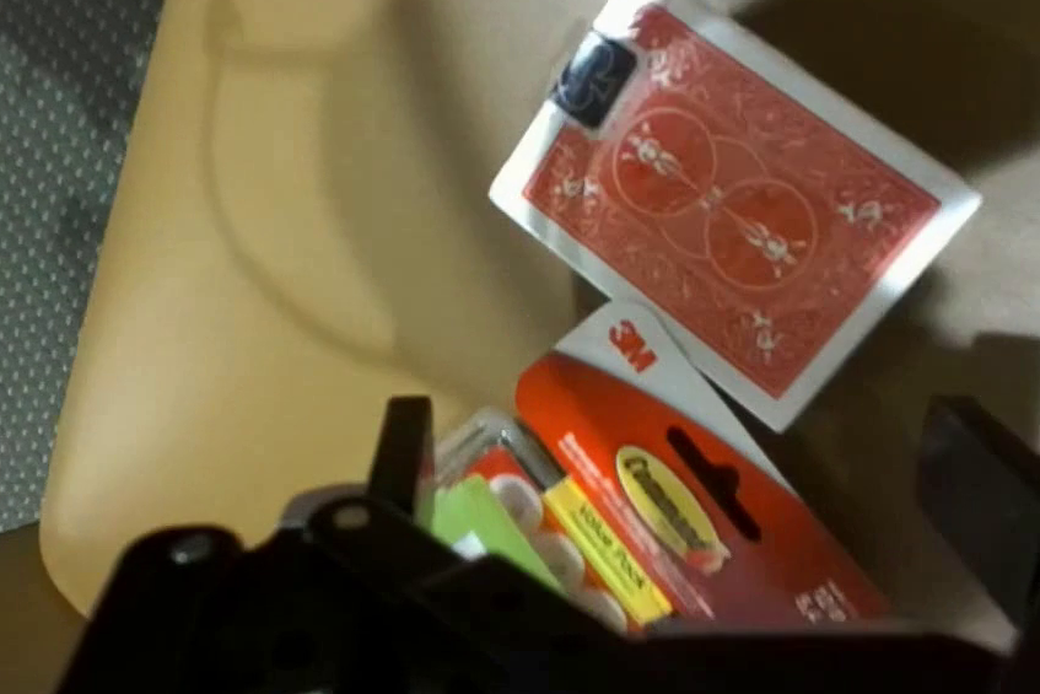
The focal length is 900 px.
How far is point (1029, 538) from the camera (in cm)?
12.9
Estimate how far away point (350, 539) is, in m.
0.110
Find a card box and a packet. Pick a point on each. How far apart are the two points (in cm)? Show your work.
Card box: at (731, 193), depth ~ 20.8 cm
Packet: at (695, 494), depth ~ 21.9 cm
Difference across the image ~ 7.2 cm
Depth difference = 21.9 - 20.8 = 1.1 cm
Total distance = sqrt(difference across the image**2 + depth difference**2) = sqrt(7.2**2 + 1.1**2) = 7.3 cm
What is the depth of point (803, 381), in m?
0.206
